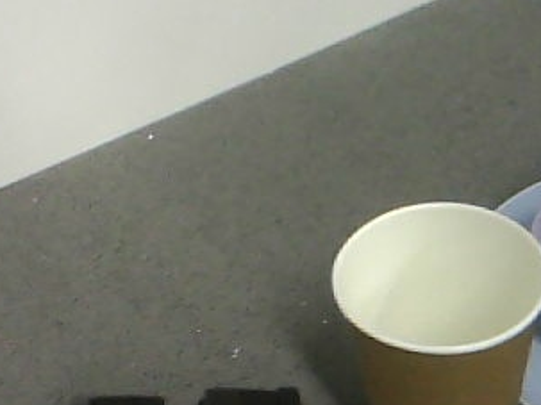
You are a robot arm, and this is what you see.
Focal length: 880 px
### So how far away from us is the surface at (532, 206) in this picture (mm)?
557 millimetres

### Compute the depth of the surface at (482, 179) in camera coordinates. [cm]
62.6 centimetres

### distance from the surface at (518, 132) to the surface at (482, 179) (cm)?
5.7 centimetres

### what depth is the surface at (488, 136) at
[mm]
660 millimetres

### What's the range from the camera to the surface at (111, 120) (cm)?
73.3 centimetres

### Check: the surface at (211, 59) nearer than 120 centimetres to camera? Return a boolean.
true

